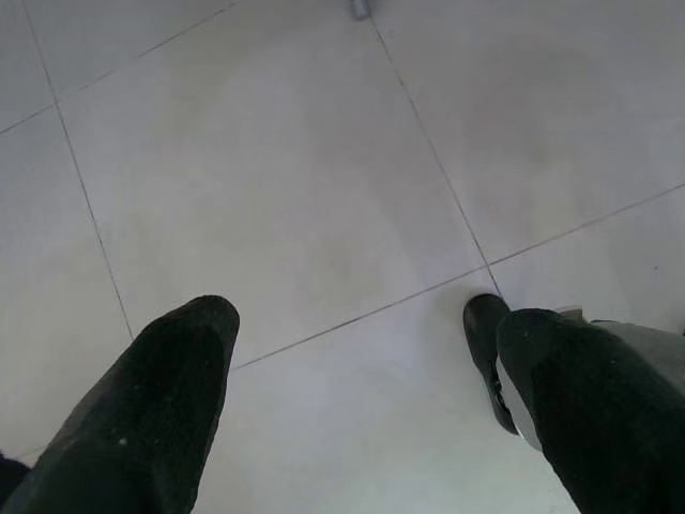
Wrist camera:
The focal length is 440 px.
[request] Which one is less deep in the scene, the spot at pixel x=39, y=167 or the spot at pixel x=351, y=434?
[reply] It looks like the spot at pixel x=351, y=434 is nearer.
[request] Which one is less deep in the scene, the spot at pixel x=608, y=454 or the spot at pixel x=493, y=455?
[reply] It looks like the spot at pixel x=608, y=454 is nearer.
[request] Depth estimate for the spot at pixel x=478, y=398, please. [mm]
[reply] Close to 603 mm.
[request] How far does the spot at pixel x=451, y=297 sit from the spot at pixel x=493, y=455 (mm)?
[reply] That's roughly 226 mm.
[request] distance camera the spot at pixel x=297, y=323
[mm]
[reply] It's about 649 mm away.
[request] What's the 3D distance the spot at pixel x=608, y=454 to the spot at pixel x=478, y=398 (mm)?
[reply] Close to 583 mm.
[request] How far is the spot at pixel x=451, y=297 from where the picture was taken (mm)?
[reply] It's roughly 618 mm from the lens.
